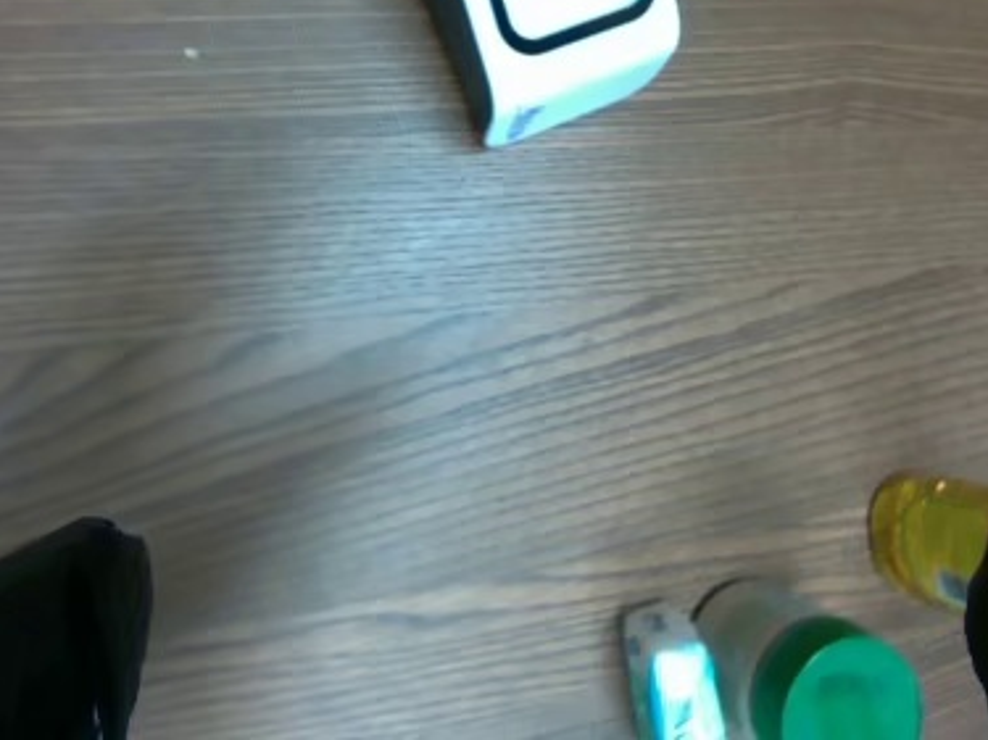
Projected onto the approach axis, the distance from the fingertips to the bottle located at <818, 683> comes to 16 centimetres.
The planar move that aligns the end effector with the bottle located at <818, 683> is 11 centimetres to the right and 22 centimetres down.
